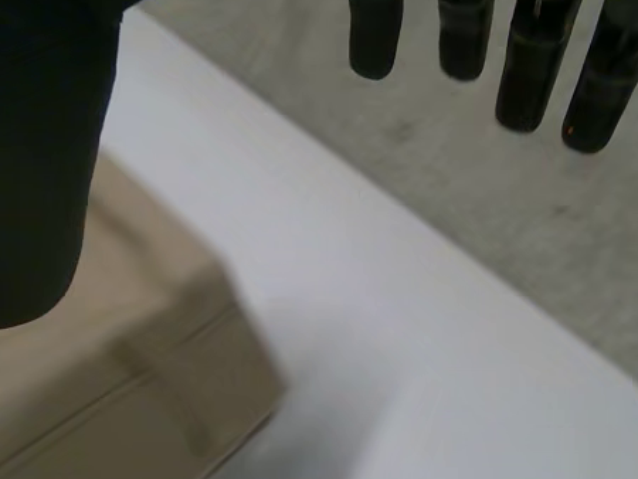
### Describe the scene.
A brown box, which looks like cardboard, sits on a plain white surface at the lower left. A grey floor is visible beyond the white surface's edge. Black gripper fingers reach in from the top and left of the view.

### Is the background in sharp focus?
No, the background is quite blurry.

### Say the depth of the white counter at (x=458, y=472).
0.315 m

### Q: distance between the white counter at (x=458, y=472) and the spot at (x=464, y=99)?
0.436 m

### Compute the depth of the spot at (x=440, y=284) in camera coordinates.
0.540 m

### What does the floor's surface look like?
It is grey and mottled, with a few darker smudges.

